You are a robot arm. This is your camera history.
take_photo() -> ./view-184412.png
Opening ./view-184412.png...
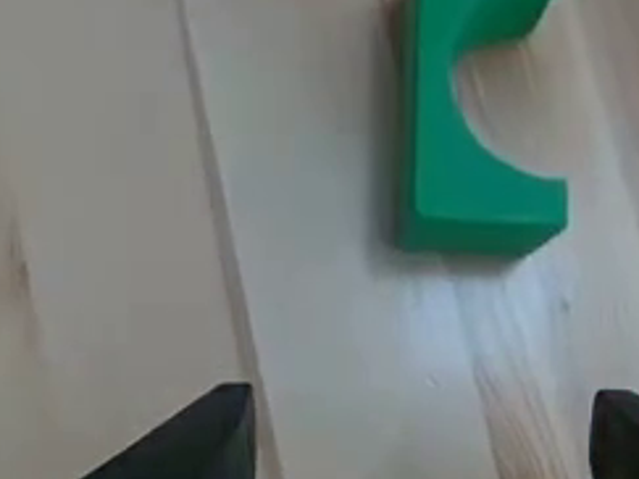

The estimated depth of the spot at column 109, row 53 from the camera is 19.2 centimetres.
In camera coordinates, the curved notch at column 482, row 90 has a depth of 19.1 centimetres.
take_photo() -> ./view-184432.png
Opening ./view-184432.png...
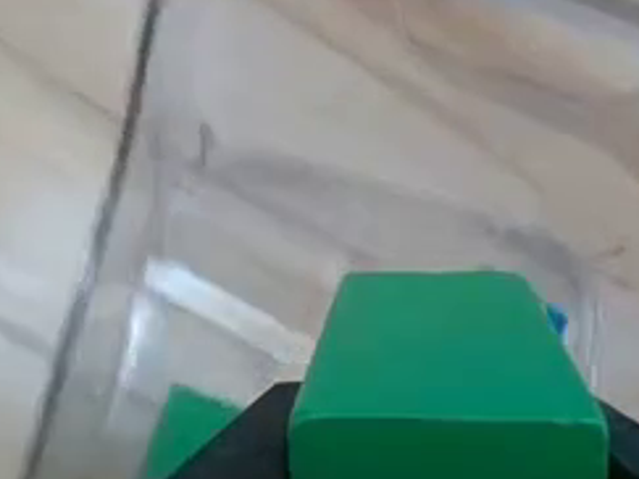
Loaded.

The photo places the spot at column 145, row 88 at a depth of 26.7 centimetres.
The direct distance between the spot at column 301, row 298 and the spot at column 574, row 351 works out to 9.4 centimetres.
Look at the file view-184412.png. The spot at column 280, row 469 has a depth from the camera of 17.4 centimetres.
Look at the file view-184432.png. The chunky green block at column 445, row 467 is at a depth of 8.0 centimetres.
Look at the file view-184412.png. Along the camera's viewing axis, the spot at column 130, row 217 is 18.5 centimetres out.
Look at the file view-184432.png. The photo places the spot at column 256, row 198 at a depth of 26.6 centimetres.
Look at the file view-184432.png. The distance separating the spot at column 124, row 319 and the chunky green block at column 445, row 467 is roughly 18.0 centimetres.
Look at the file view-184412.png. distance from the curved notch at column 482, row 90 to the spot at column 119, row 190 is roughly 8.3 centimetres
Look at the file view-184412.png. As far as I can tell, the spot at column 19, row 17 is 19.4 centimetres from the camera.
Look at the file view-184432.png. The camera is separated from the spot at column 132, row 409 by 24.0 centimetres.
